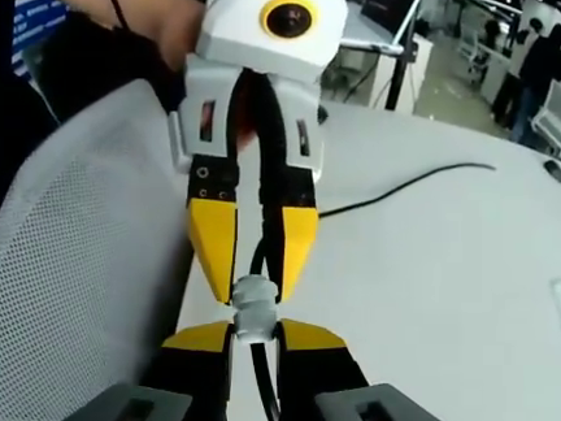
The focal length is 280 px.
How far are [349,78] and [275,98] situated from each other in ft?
8.197

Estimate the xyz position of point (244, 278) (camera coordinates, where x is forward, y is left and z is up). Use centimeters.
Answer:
(12.4, 1.6, -3.2)

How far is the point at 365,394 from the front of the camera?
0.183ft

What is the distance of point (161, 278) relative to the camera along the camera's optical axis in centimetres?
27.0

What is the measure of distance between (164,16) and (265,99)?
0.121 meters

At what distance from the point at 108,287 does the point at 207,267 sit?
6.49 inches

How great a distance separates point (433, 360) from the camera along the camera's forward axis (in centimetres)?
22.7

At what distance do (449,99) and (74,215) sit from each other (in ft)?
12.041

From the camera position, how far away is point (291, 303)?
0.265 meters

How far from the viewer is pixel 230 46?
12.1 cm

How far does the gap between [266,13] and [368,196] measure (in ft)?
1.012

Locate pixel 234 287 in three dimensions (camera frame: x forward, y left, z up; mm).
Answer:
(122, 20, -36)

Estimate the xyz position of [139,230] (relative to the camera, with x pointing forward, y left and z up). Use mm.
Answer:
(261, 146, -23)

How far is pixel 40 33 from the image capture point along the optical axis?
0.745 metres

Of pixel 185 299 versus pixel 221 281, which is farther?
pixel 185 299

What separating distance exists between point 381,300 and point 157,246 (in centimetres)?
25.0

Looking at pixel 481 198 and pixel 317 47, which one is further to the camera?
pixel 481 198

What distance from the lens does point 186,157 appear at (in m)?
0.122

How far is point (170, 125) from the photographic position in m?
0.127

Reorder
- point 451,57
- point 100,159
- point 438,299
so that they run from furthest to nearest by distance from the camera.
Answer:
1. point 451,57
2. point 438,299
3. point 100,159

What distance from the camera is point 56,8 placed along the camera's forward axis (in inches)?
30.65

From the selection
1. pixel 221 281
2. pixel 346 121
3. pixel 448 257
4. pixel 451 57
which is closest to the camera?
pixel 221 281

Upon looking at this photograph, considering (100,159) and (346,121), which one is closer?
(100,159)
